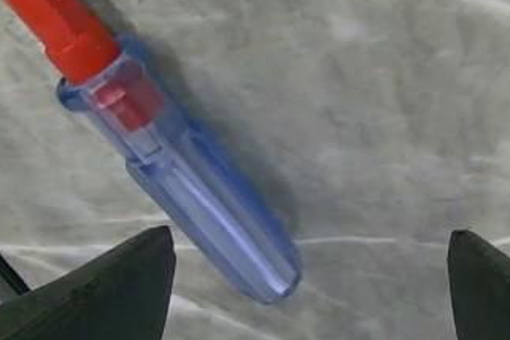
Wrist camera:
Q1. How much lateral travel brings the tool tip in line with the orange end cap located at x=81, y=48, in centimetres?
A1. Seen from the wrist camera, the orange end cap located at x=81, y=48 is offset from the fingertips by 4.4 centimetres left.

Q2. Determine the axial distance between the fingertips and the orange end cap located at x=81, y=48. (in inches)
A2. The remaining forward travel before the fingers are even with the orange end cap located at x=81, y=48 is 0.6 inches.

